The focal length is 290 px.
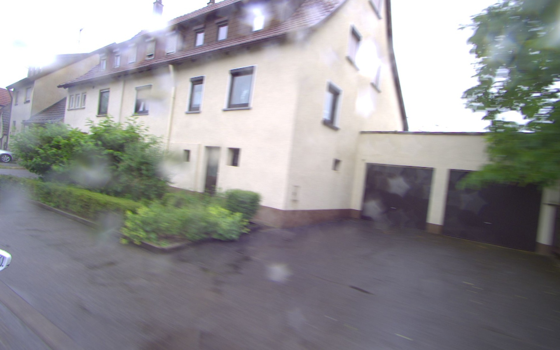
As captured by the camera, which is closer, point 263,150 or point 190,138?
point 263,150

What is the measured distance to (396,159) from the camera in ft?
34.9

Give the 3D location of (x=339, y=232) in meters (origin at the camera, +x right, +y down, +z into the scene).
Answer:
(1.73, 1.39, 8.50)

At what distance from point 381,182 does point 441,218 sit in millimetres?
2403

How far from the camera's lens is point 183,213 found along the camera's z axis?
562 cm

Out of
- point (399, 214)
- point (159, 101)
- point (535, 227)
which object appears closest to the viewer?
point (535, 227)

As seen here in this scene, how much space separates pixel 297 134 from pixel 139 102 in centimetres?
913

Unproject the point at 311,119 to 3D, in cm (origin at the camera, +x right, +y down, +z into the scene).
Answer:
(90, -180, 843)

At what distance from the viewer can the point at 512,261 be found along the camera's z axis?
7135mm

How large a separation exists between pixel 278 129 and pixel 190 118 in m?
4.22

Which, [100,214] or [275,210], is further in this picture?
[275,210]

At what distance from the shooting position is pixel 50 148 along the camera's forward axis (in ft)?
29.8

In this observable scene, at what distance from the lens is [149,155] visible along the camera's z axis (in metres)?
7.12

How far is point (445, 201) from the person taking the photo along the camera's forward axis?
9663 mm

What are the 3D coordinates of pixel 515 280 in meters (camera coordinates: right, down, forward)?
(4.47, 1.78, 5.49)

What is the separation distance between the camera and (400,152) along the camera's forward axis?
10611 mm

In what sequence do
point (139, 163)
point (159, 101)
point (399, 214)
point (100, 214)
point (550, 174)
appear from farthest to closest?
point (159, 101), point (399, 214), point (139, 163), point (100, 214), point (550, 174)

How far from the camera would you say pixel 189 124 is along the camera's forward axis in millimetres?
10604

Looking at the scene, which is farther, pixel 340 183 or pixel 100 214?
pixel 340 183

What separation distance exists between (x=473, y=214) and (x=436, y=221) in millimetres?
1114

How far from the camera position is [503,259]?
7.18 meters

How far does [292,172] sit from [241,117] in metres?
2.48

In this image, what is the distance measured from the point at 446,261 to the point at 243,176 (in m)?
5.69
